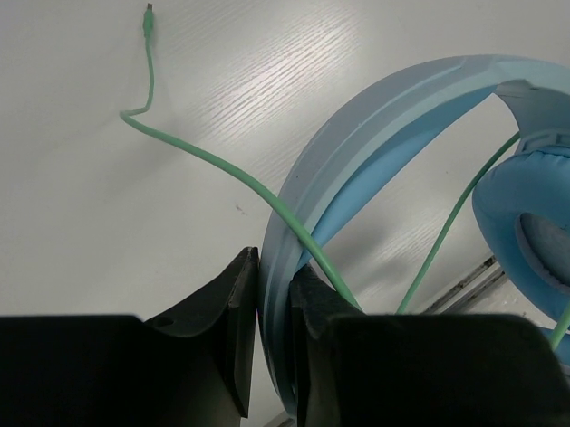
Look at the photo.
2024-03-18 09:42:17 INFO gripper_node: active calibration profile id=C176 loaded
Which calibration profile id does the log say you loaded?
The log says I loaded calibration profile C176.
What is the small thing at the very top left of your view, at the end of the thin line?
A cable plug
Identify the one closer to the camera: the surface at (129, 42) or the point located at (529, 221). Answer in a sentence.
Of the surface at (129, 42) and the point located at (529, 221), the shallower in depth is the point located at (529, 221).
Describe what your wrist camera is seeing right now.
My dark gripper fingers are at the bottom of the view, around the curved band of a pair of light blue headphones. A green cable with a small plug on its end crosses the band and lies over a pale, whitish surface. A padded blue ear cushion is visible at the right edge.
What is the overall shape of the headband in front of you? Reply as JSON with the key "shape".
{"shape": "curved arch"}
